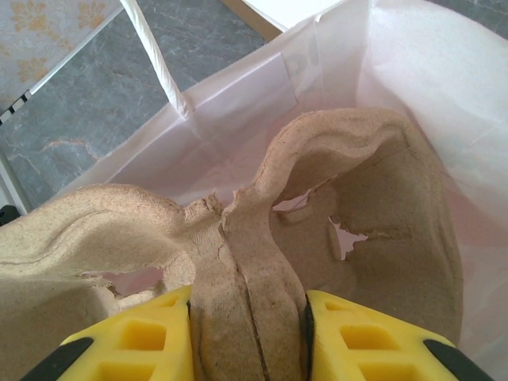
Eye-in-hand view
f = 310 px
Give me the in-plane correction for aiming the gripper at the brown cardboard cup tray at pixel 349,199.
0.042 m to the right and 0.006 m up to line up with the brown cardboard cup tray at pixel 349,199.
